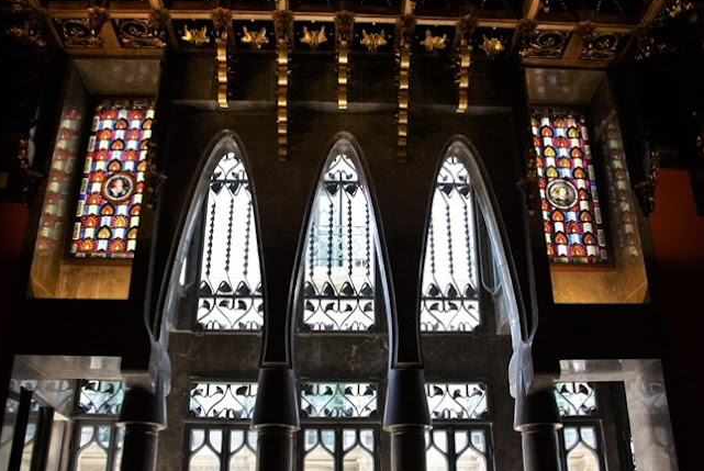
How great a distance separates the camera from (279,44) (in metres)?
7.17

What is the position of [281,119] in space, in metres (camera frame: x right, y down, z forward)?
(-0.69, -1.14, 7.33)

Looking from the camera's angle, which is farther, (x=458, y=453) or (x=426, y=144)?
(x=458, y=453)

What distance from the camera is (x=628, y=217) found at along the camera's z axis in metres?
7.32

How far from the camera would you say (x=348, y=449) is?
9.53m

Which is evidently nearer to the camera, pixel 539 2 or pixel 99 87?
pixel 539 2

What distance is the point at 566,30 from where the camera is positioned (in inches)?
285

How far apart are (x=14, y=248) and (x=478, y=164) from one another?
4.47 m

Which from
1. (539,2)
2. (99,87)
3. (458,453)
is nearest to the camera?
(539,2)

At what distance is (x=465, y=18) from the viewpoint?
694 cm

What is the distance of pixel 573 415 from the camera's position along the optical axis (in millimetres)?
9746

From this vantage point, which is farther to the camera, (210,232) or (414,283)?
(210,232)

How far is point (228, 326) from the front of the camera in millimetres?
10043

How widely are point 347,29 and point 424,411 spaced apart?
354 cm

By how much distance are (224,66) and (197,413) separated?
180 inches

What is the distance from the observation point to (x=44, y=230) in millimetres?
7103

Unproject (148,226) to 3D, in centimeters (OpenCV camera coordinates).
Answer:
(-189, -8, 704)

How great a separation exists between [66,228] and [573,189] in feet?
17.1

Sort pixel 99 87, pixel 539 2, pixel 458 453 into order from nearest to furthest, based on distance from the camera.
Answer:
pixel 539 2 → pixel 99 87 → pixel 458 453

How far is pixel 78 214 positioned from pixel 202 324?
9.29ft

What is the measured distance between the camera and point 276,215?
24.0 ft

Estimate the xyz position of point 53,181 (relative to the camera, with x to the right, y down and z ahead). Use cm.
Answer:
(-285, -51, 721)

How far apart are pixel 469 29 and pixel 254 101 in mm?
2215
